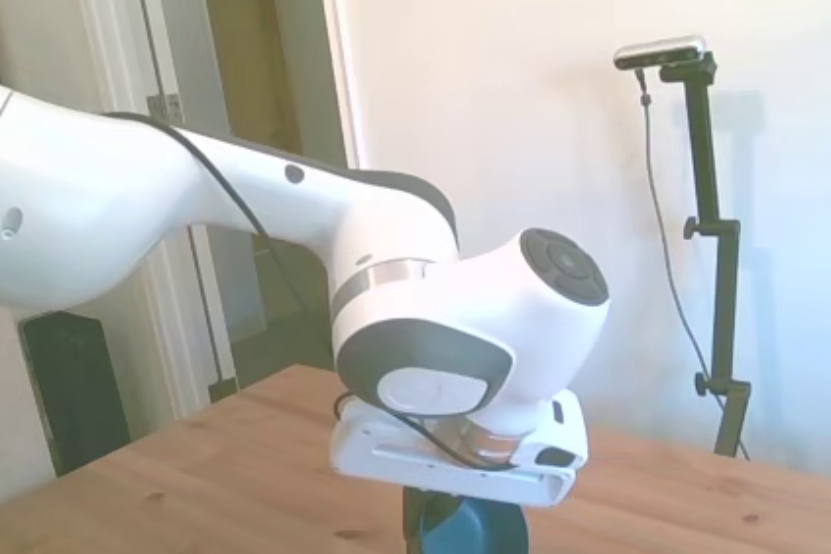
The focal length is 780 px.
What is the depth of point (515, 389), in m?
0.513
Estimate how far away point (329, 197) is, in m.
0.534
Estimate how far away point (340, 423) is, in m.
0.617
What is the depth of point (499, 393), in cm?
51.8
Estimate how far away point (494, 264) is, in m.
0.482
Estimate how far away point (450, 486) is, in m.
0.633
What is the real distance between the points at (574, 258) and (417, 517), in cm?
30.3
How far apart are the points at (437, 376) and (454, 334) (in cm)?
2.8
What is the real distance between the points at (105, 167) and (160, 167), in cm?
3.9
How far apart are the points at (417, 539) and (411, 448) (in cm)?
14.2
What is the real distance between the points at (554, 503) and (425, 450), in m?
0.128
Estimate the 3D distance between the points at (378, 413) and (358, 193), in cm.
16.8
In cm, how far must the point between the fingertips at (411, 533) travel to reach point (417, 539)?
1.5
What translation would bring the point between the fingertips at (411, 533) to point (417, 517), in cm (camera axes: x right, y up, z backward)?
0.5, 2.6, 3.8
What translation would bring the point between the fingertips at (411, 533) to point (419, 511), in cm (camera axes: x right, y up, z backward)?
0.7, 3.3, 4.4
